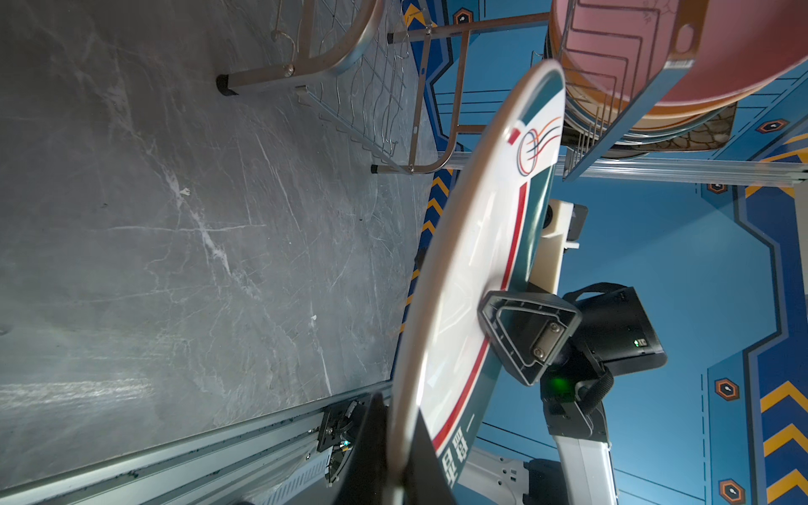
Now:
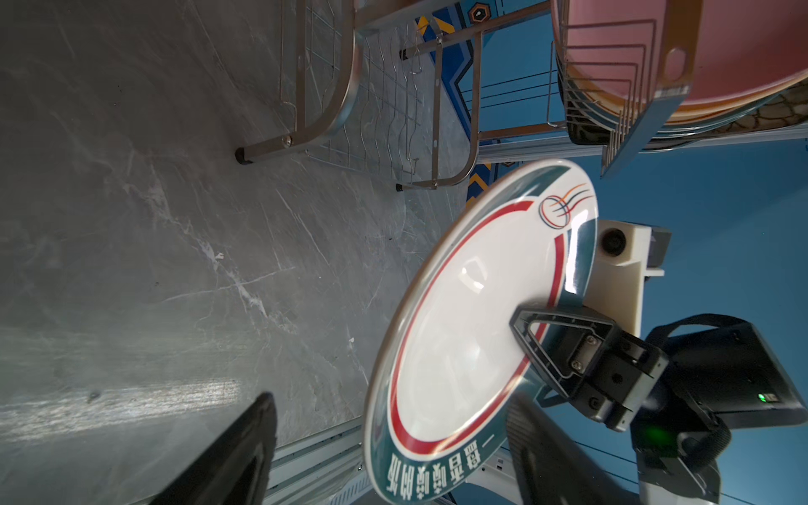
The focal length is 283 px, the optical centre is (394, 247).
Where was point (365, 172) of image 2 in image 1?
[345, 143]
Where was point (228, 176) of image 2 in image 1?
[206, 102]
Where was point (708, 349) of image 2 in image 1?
moved
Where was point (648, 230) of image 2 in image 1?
moved
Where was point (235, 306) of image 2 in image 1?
[196, 254]
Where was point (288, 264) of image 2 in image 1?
[259, 220]
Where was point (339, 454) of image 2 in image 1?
[288, 440]
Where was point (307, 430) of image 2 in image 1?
[258, 410]
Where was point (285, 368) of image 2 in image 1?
[243, 336]
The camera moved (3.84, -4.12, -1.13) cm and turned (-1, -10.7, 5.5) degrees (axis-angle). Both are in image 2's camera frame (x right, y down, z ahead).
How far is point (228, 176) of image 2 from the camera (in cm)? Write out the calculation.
Match in image 1: (206, 102)
Lens distortion: small, but non-square pixels can throw off triangulation
Depth by eye ≈ 27.8 cm
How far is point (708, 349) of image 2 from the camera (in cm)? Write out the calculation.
Match in image 1: it moved, so can't triangulate
Depth by eye ≈ 22.7 cm
